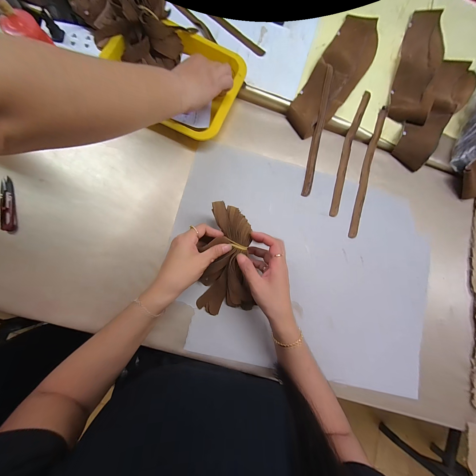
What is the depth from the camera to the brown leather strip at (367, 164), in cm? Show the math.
Edge pixels: (383, 106), (350, 238)
Physical span across the view ~ 30.2 cm
Span in pixels = sqrt((383 - 350)**2 + (238 - 106)**2) = 136 px
Focal length ~ 210 px
Depth = focal length * physical span / span in pixels = 210 * 30.2 / 136 = 46.6 cm
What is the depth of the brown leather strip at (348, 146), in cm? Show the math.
Edge pixels: (365, 91), (330, 216)
Physical span across the view ~ 28.6 cm
Span in pixels = sqrt((365 - 330)**2 + (216 - 91)**2) = 130 px
Depth = focal length * physical span / span in pixels = 210 * 28.6 / 130 = 46.2 cm
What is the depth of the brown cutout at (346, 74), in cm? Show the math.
Edge pixels: (375, 17), (299, 137)
Physical span across the view ~ 32.3 cm
Span in pixels = sqrt((375 - 299)**2 + (137 - 17)**2) = 142 px
Depth = focal length * physical span / span in pixels = 210 * 32.3 / 142 = 47.8 cm
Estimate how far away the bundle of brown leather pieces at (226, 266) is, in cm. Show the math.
Edge pixels: (213, 202), (218, 312)
Physical span across the view ~ 18.9 cm
Span in pixels = sqrt((218 - 213)**2 + (312 - 202)**2) = 110 px
Depth = focal length * physical span / span in pixels = 210 * 18.9 / 110 = 36.1 cm
